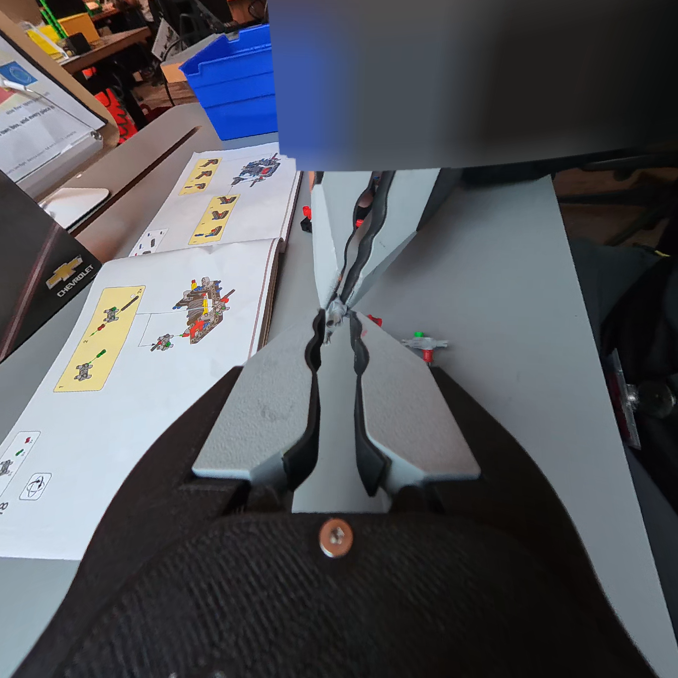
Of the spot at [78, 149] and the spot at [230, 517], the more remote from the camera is the spot at [78, 149].
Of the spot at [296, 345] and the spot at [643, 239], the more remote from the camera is the spot at [643, 239].
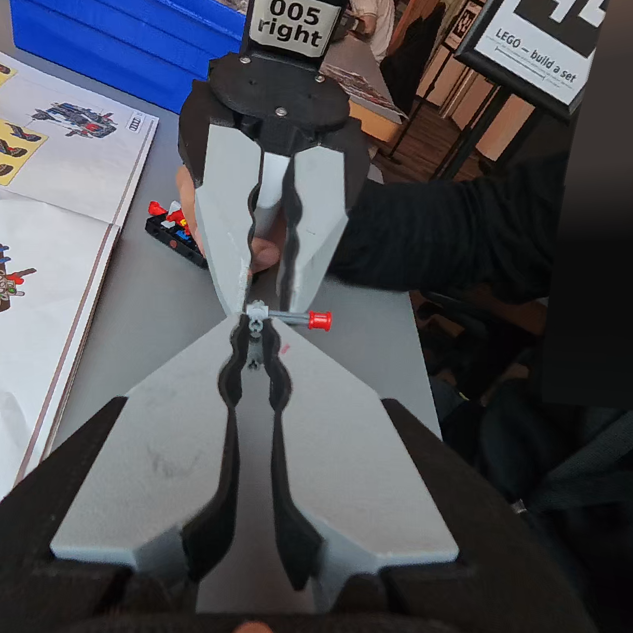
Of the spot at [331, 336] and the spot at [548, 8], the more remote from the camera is the spot at [548, 8].
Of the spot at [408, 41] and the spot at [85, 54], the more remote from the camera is the spot at [408, 41].
